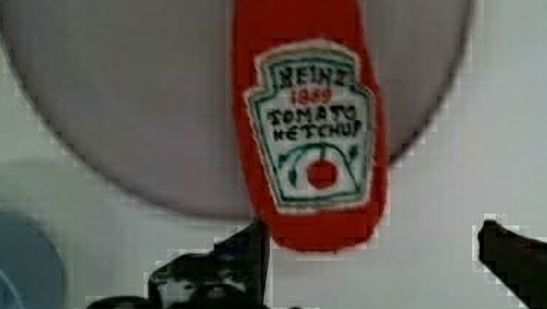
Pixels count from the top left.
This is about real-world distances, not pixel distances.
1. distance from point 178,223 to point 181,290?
14.2cm
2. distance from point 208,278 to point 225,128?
14.5cm
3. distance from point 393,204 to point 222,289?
16.0cm
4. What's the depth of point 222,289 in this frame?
10.2cm
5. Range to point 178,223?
24.5cm
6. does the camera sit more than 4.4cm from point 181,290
yes
